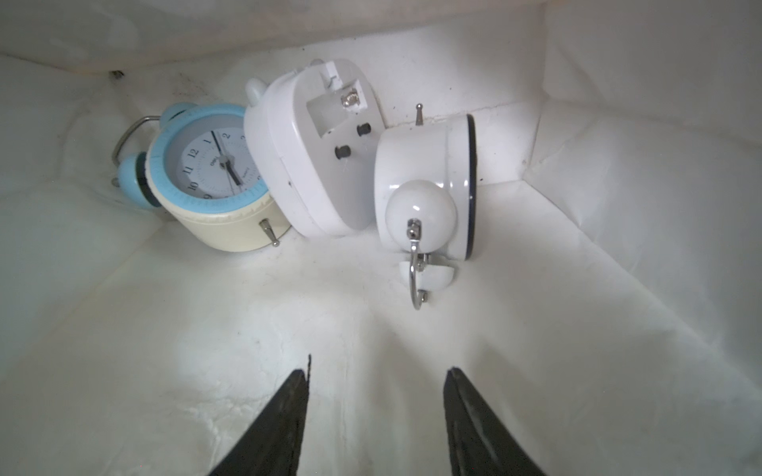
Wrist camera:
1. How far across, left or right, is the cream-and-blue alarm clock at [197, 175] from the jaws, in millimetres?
113 mm left
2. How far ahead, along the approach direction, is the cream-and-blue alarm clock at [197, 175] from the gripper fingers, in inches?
approximately 4.0 in
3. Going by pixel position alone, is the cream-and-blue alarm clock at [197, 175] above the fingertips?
yes
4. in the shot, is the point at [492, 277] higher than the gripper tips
yes
